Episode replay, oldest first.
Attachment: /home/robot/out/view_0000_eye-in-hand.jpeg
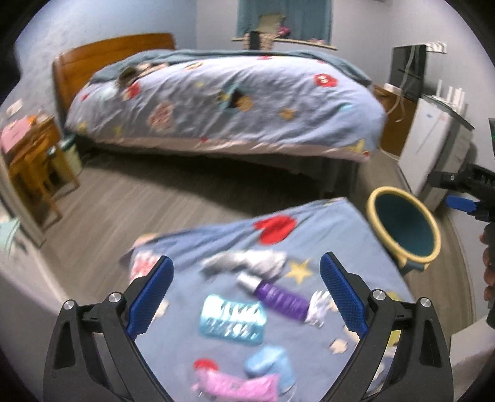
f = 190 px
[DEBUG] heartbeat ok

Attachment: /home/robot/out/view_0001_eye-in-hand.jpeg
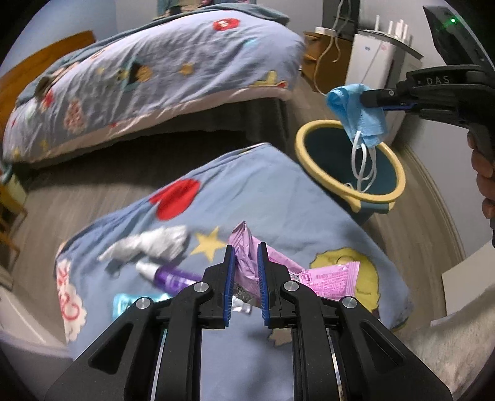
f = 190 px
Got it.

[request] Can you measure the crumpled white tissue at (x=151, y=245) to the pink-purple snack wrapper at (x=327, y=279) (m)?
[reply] approx. 0.217 metres
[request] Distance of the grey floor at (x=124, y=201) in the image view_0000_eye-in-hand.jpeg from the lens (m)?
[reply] approx. 0.778 metres
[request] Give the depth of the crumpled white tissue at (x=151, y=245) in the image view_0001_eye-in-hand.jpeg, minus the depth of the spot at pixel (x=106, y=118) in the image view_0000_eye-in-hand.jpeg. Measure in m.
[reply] -0.577 metres
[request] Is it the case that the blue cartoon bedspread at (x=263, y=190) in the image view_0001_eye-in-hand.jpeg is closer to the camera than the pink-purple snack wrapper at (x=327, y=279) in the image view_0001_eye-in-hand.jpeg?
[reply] no
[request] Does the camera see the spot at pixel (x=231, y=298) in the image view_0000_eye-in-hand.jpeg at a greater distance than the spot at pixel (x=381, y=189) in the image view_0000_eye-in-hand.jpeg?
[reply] no
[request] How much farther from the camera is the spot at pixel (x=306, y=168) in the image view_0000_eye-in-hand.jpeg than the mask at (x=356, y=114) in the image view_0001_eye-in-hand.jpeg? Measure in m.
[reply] 0.490 metres
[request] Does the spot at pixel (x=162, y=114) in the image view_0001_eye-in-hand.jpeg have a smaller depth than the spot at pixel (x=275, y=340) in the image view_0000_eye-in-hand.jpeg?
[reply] no
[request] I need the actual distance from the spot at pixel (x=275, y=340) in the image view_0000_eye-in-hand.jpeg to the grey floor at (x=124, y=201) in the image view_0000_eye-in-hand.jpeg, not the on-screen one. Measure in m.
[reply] approx. 0.865 metres
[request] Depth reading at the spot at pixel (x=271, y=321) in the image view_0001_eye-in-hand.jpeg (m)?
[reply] approx. 0.060 metres
